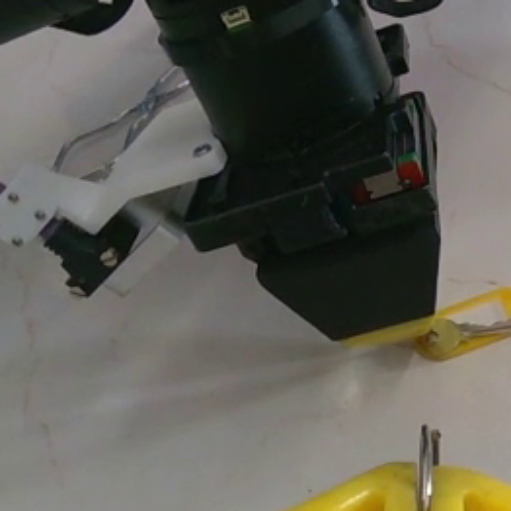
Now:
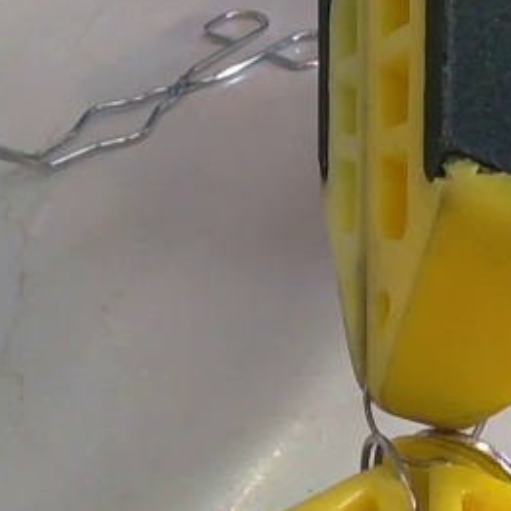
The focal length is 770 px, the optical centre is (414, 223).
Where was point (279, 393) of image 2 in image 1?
[294, 394]
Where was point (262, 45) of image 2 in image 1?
hidden
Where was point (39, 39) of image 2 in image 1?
[6, 82]
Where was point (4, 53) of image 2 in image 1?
out of view
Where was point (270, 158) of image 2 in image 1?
hidden
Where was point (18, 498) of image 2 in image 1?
out of view
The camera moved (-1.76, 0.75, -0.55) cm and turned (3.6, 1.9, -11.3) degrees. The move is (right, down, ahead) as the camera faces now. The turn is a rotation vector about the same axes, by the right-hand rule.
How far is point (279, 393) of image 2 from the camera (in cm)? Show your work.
In image 1: (294, 394)
Lens distortion: small
Corrected for the turn = (294, 394) rotated by (-3.6, -1.9, 11.3) degrees = (229, 416)
Disparity in x = 229 - 279 = -50 px
Pixels from centre = 229 - 414 = -185 px
Depth = (focal length × move right - pixels from centre × move ahead) / disparity = (770 × (-1.76) - (-185) × (-0.55)) / (-50) = (-1355.2 - 101.75) / (-50) = -1456.95 / (-50) = 29.1 cm
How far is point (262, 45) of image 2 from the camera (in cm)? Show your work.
In image 1: hidden, so can't triangulate
Estimated depth ≈ 51.7 cm
